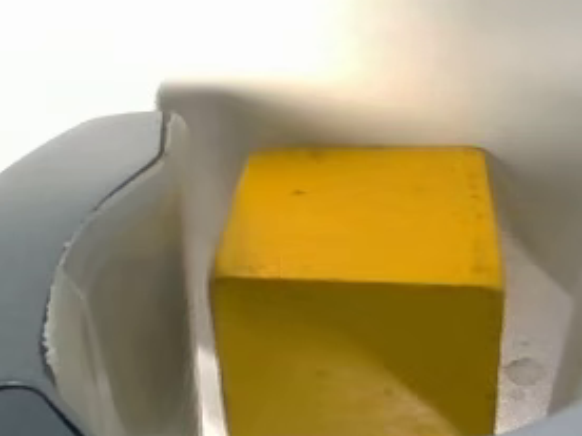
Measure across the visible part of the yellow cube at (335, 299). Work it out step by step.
Actual size ≈ 3.8 cm
Edge pixels: (211, 299), (502, 299)
Apparent size = 502 - 211 = 291 px
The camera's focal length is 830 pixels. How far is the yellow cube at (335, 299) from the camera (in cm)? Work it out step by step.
Depth = focal length · actual size / apparent size = 830 · 3.8 / 291 = 10.8 cm
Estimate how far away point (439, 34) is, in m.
0.130
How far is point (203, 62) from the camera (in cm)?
14.2
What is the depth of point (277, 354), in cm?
11.8
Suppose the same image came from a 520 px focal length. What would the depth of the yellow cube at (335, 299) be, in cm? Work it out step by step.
Depth = focal length · actual size / apparent size = 520 · 3.8 / 291 = 6.8 cm
